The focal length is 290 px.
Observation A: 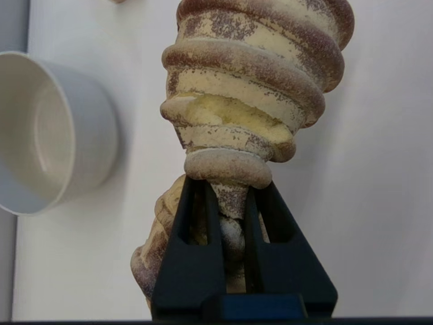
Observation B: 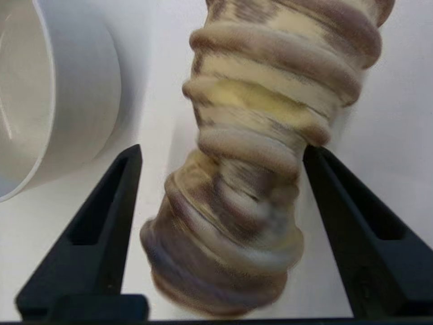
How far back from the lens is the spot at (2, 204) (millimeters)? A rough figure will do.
210
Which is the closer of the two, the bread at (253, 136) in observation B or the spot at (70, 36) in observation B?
bread at (253, 136) in observation B
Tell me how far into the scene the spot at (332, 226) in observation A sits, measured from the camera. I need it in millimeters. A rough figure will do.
183
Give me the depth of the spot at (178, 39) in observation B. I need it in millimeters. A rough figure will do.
147
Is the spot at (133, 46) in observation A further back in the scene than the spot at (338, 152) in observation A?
yep
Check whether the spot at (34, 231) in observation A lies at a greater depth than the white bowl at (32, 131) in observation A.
yep
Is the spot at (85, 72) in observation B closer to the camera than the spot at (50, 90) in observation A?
yep
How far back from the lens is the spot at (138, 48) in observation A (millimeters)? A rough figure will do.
216
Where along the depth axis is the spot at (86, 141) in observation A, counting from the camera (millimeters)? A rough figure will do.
179
